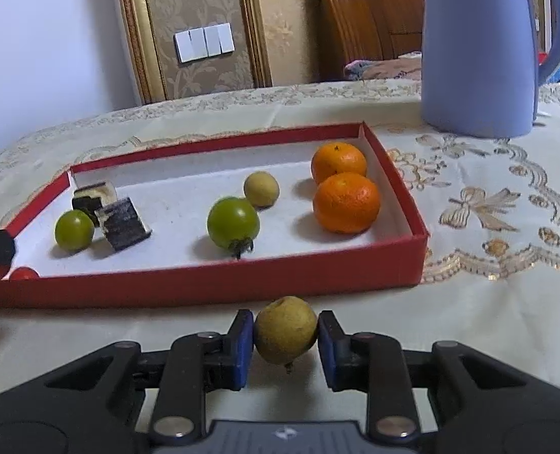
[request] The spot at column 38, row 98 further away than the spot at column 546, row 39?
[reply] No
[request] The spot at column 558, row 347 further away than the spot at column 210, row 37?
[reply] No
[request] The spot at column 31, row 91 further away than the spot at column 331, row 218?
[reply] Yes
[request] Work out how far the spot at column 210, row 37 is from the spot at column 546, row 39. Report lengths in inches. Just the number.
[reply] 102.6
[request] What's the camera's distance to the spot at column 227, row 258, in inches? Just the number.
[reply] 9.7
